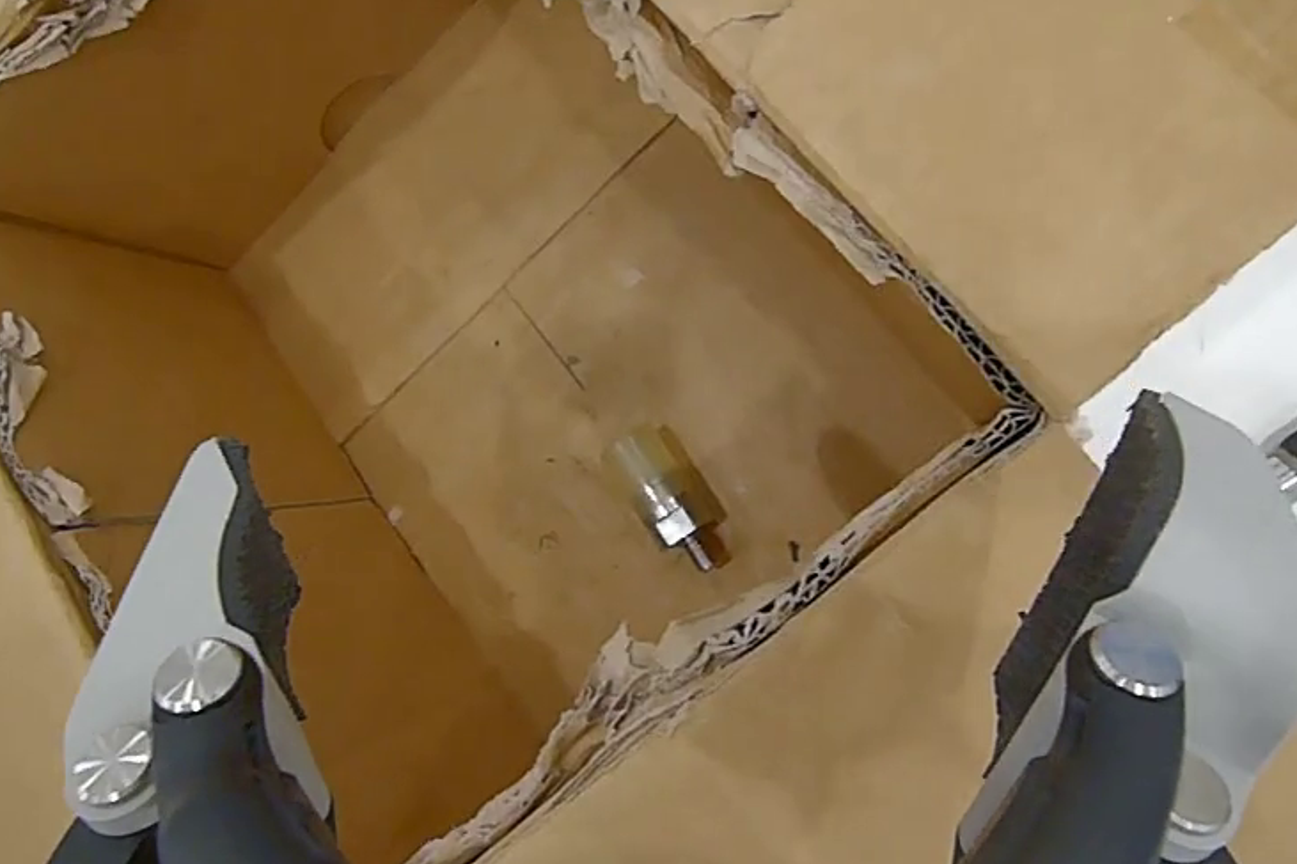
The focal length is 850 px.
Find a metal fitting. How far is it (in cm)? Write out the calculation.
Position in the image: (666, 513)
Endpoints: (633, 433), (716, 567)
Apparent size = √((716 − 633)² + (567 − 433)²) = 158 px
Actual size ≈ 6.3 cm
Depth = focal length × actual size ÷ apparent size = 850 × 6.3 ÷ 158 = 33.9 cm
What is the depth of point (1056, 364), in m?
0.165
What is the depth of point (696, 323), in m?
0.350
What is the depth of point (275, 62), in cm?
34.7
